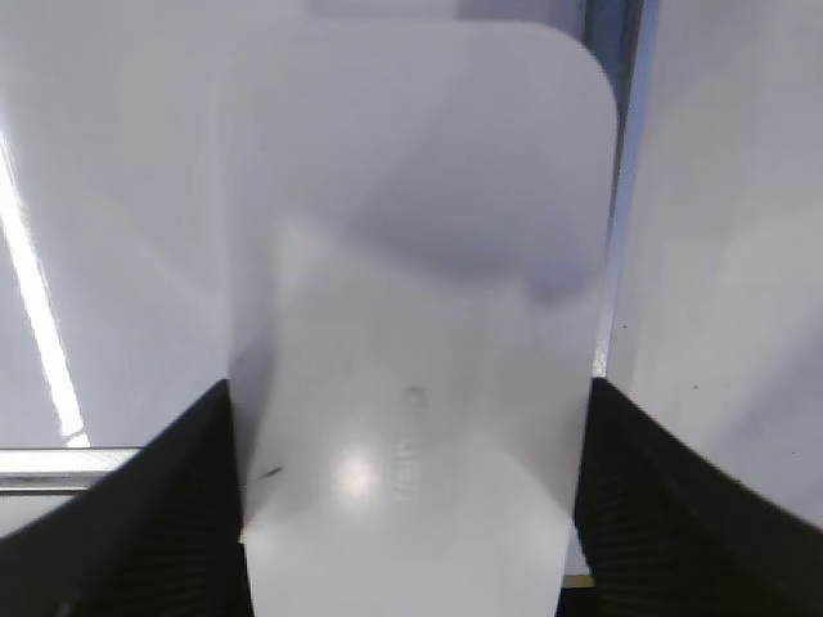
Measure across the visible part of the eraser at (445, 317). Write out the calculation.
True span ≈ 5.7 cm
Edges: (234, 317), (598, 317)
Span in the image = 598 - 234 = 364 px
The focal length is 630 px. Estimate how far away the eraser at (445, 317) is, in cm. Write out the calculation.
Distance from the camera = focal length × true span / span in the image = 630 × 5.7 / 364 = 9.9 cm
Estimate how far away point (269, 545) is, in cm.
11.5
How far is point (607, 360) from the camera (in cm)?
22.1
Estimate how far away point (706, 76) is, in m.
0.178
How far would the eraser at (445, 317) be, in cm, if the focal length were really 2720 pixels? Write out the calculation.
Distance from the camera = focal length × true span / span in the image = 2720 × 5.7 / 364 = 42.6 cm
